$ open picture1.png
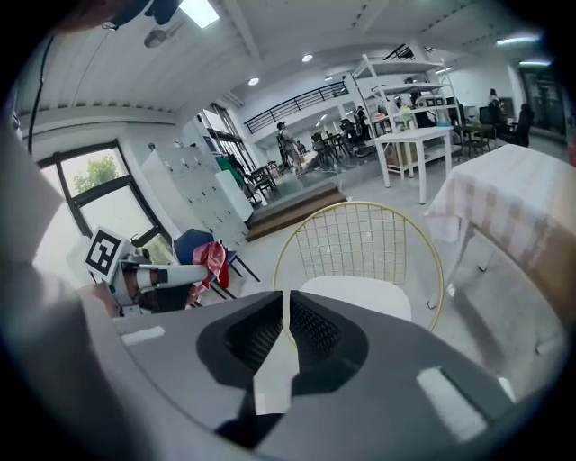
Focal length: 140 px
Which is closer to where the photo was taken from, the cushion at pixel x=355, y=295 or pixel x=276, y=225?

cushion at pixel x=355, y=295

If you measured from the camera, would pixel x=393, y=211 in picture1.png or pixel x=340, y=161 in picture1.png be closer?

pixel x=393, y=211 in picture1.png

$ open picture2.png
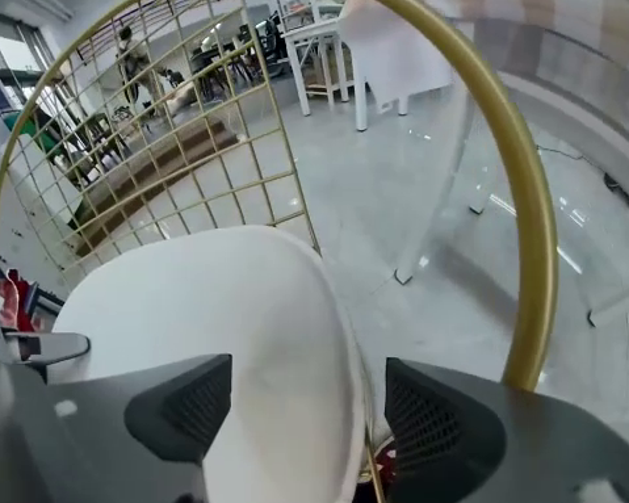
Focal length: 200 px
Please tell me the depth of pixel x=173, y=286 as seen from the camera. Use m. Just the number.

0.17

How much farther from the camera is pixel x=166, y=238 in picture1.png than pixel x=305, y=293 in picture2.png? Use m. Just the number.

1.48

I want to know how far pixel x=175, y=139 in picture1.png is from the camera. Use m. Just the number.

1.77

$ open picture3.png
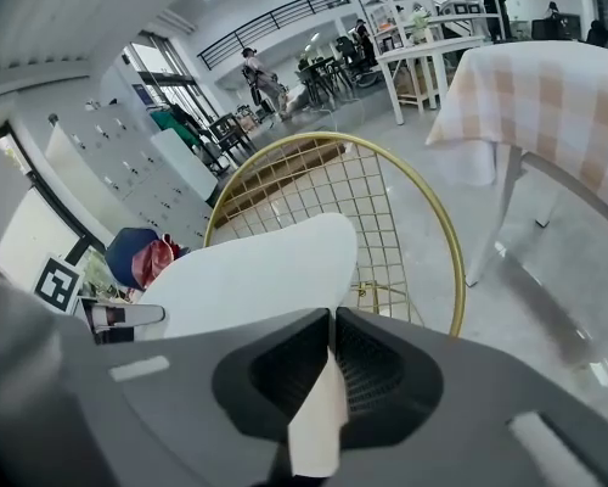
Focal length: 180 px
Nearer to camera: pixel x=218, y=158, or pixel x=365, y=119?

pixel x=365, y=119

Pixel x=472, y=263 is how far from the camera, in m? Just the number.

0.49

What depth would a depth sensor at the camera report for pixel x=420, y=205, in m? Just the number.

0.92

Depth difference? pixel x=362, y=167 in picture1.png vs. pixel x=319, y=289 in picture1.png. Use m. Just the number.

1.72

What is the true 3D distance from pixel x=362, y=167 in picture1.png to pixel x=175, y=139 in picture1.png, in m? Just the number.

3.44

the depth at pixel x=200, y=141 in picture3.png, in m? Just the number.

2.56

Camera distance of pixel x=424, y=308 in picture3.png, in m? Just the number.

0.64

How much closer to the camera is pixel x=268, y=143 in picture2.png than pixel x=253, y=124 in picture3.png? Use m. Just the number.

2.87

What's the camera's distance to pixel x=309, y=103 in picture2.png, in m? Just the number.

1.90

